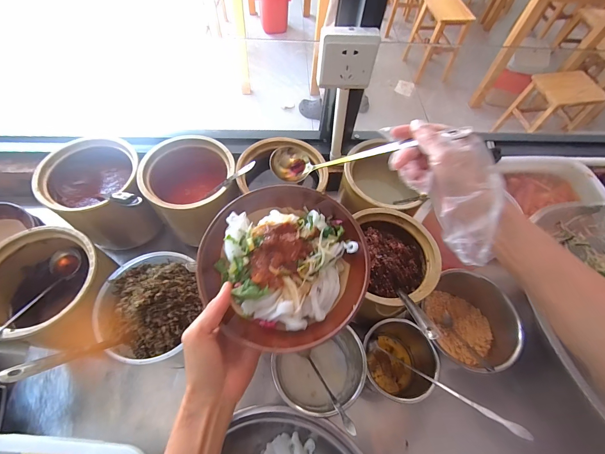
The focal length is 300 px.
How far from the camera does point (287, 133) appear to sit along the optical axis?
66.0 cm

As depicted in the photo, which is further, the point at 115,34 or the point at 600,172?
the point at 115,34

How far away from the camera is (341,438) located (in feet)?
1.310

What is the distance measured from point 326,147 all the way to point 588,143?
0.660 m

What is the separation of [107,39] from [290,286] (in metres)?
1.835

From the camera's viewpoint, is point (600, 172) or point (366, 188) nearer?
point (366, 188)

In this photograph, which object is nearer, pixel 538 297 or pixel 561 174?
pixel 538 297

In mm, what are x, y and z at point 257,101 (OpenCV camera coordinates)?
(-336, -932, 2200)

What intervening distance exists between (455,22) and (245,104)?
64.36 inches

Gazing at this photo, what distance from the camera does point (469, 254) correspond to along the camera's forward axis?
1.040 ft

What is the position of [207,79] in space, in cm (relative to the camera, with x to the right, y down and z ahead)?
(-61.9, -95.4, 192.4)

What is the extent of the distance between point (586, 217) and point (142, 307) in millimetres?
753

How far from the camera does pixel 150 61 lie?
5.267 feet

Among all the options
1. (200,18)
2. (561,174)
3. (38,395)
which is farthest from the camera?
(200,18)

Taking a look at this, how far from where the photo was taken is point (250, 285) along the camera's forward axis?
309mm

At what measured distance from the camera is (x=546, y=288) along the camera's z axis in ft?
0.958

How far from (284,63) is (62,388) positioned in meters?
2.087

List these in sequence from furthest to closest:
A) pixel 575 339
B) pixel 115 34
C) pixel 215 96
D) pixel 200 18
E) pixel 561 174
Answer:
pixel 215 96 → pixel 200 18 → pixel 115 34 → pixel 561 174 → pixel 575 339

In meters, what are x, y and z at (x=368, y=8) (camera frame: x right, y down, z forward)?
(0.092, -0.302, 0.410)

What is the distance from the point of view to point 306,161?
0.485m

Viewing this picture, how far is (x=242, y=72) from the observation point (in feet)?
6.808

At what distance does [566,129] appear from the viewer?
203.3cm

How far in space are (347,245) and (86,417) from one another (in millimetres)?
501
